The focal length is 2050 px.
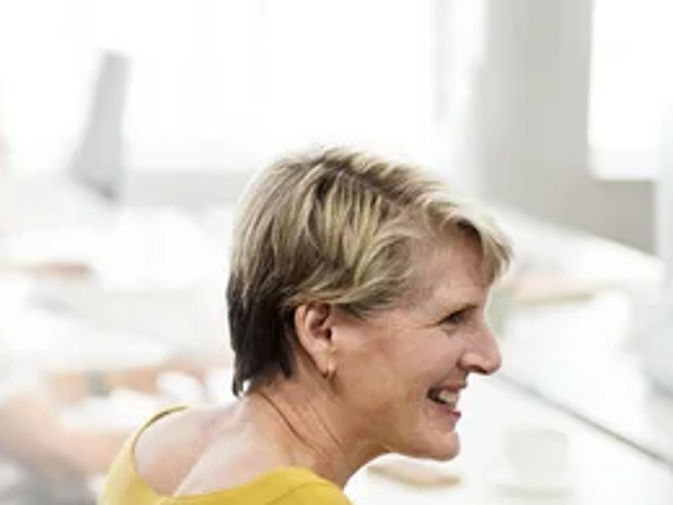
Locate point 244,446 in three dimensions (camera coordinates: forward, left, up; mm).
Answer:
(1594, 72, -151)

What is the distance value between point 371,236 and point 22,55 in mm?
1752

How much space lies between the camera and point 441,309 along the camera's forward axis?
164 centimetres

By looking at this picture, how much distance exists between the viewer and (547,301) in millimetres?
3498

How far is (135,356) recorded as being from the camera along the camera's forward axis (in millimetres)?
3528

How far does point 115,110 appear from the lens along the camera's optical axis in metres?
3.29

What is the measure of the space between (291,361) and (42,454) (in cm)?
183

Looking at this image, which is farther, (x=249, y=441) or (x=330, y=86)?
(x=330, y=86)

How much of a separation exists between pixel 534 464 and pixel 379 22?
0.95 meters

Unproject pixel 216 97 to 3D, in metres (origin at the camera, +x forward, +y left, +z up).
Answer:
(3.38, 0.20, 0.26)

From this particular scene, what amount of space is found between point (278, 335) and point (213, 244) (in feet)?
5.70

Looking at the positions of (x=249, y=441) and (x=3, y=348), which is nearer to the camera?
(x=249, y=441)

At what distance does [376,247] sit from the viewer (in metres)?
1.61

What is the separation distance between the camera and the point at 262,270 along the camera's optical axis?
1631 mm

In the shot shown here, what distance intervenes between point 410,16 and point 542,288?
1.68ft

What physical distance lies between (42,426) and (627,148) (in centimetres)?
106

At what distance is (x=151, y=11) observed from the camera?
10.9ft

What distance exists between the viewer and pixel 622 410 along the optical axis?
3.04m

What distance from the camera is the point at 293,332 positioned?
1.64 metres

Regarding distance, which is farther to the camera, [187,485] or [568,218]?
[568,218]

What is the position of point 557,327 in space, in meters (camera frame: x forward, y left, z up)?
(3.43, -0.37, -0.12)
